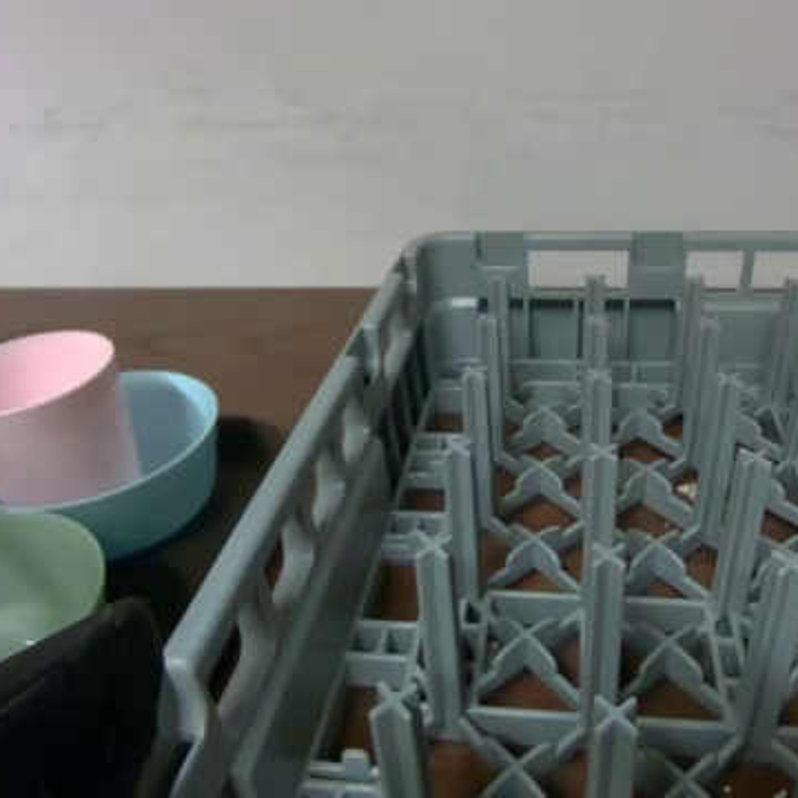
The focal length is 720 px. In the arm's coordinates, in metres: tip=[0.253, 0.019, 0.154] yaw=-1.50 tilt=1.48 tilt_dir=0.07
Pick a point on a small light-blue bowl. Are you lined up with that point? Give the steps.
Small light-blue bowl: pixel (134, 517)
Where the gripper would land if lowered straight down: below the picture
Gap right in the picture ≈ -0.179 m
Gap up in the picture ≈ 0.195 m
Picture right, in the arm's axes = (cos(yaw), sin(yaw)) = (cos(-1.50), sin(-1.50)) = (0.071, -0.997)
Picture up, in the arm's axes = (-sin(yaw), cos(yaw)) = (0.997, 0.071)
Move = gap right * picture right + gap up * picture up = -0.179 * (0.071, -0.997) + 0.195 * (0.997, 0.071) = (0.182, 0.192) m
Goal = tip + move = (0.253, 0.019) + (0.182, 0.192) = (0.435, 0.211) m
Length of the move = sqrt(0.182^2 + 0.192^2) = 0.265 m
Lined up (within 0.02 m)? 0.265 >= 0.02, so no
